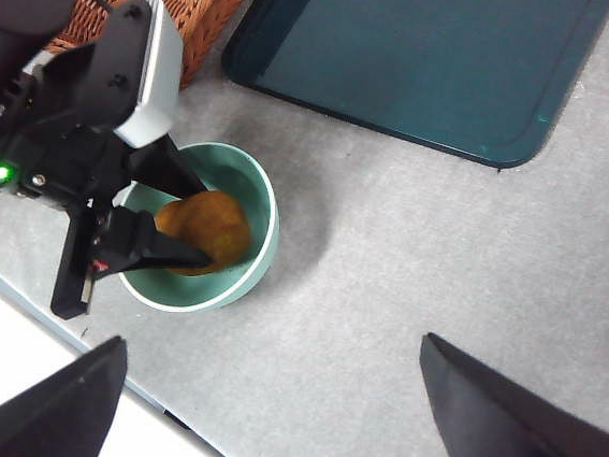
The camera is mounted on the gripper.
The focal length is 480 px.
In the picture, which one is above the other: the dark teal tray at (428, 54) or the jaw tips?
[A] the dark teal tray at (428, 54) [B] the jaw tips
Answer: A
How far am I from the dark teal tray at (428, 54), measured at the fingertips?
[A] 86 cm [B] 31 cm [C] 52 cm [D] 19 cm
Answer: B
